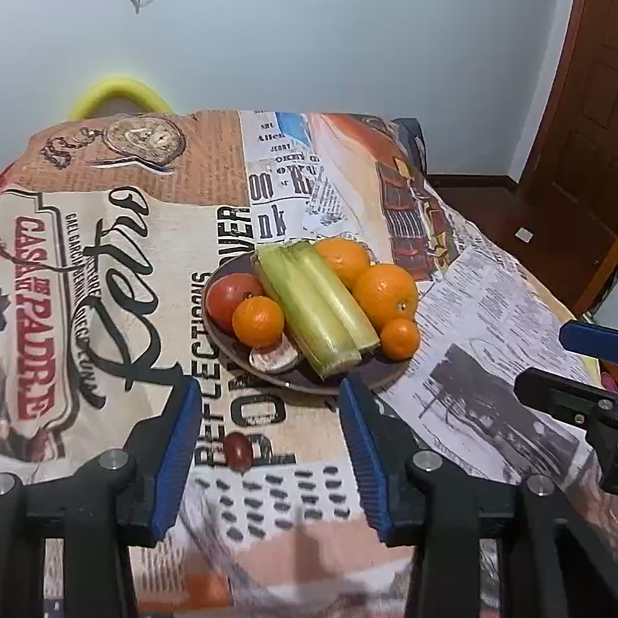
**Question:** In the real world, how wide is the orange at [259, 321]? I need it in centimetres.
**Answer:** It's about 3.7 centimeters across.

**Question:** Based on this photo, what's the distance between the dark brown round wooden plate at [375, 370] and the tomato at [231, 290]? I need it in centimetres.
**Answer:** That's roughly 13.1 centimeters.

